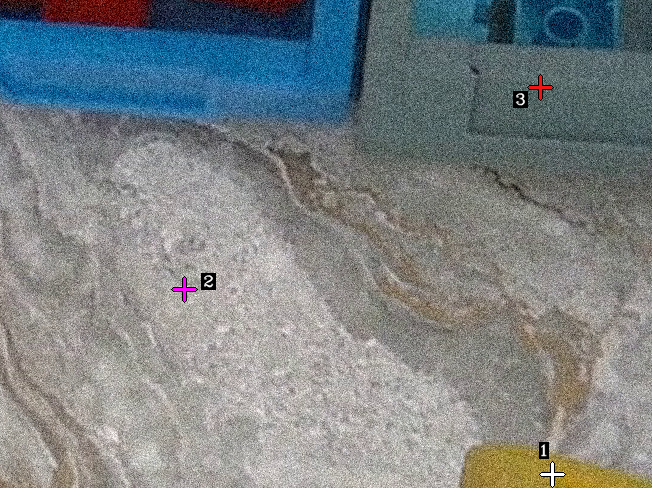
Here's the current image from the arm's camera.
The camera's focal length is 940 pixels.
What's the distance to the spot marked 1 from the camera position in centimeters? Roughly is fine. Seen from the camera, the spot marked 1 lies at a depth of 9 centimeters.
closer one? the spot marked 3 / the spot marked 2 Looking at the spot marked 3 and the spot marked 2, what sits nearer the lens is the spot marked 3.
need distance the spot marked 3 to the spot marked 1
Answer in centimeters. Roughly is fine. The distance separating the spot marked 3 and the spot marked 1 is roughly 19 centimeters.
